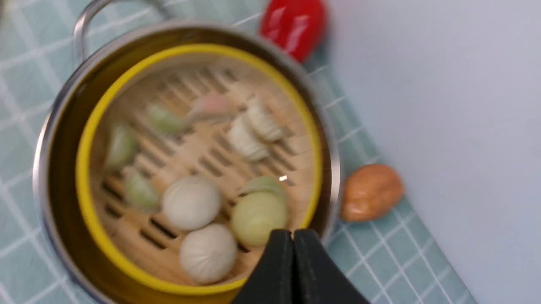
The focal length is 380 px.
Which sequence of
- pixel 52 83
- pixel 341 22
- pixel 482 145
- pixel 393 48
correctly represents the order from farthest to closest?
pixel 341 22 > pixel 393 48 > pixel 482 145 > pixel 52 83

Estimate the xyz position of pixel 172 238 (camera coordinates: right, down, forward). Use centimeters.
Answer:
(-9.4, 7.1, 34.0)

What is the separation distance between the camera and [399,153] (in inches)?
20.48

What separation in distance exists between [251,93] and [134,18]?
0.150 metres

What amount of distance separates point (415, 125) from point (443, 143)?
40mm

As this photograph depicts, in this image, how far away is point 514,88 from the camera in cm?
35.4

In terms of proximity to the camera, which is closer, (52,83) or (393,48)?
(52,83)

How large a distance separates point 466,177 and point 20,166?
0.465 meters

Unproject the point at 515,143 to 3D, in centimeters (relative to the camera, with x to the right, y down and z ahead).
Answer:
(23.5, -1.5, 38.1)

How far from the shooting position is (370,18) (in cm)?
45.3

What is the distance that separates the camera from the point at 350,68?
50.7 centimetres

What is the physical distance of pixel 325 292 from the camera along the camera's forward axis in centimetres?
8.0

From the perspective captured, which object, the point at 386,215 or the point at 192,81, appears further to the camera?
the point at 386,215

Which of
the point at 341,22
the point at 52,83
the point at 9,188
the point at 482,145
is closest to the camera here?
the point at 9,188

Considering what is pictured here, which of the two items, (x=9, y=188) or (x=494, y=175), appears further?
(x=494, y=175)

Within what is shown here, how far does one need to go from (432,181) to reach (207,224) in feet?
1.024

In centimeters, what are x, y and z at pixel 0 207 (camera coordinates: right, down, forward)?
(-24.0, 4.2, 33.2)

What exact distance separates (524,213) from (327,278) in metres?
0.417

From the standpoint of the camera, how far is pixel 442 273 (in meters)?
0.522

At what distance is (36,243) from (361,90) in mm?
402

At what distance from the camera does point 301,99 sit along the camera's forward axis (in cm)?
39.1

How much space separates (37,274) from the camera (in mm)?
335

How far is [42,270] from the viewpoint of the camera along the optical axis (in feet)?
1.107
